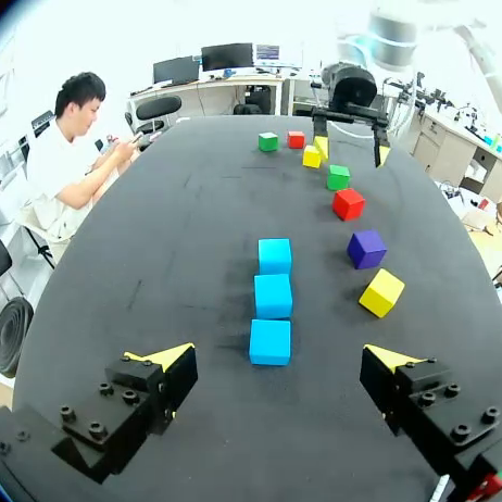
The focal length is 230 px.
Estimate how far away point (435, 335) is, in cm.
19.9
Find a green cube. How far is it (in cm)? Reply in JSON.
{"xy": [338, 177], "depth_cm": 32.6}
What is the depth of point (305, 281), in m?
0.237
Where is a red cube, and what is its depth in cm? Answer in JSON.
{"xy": [348, 202], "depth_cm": 27.9}
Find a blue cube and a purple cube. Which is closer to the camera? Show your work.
Blue cube: at (271, 336), depth ≈ 17.1 cm
Purple cube: at (367, 249), depth ≈ 22.9 cm
Comparison: 17.1 < 22.9
Closer to the camera: blue cube
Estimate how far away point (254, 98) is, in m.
1.861
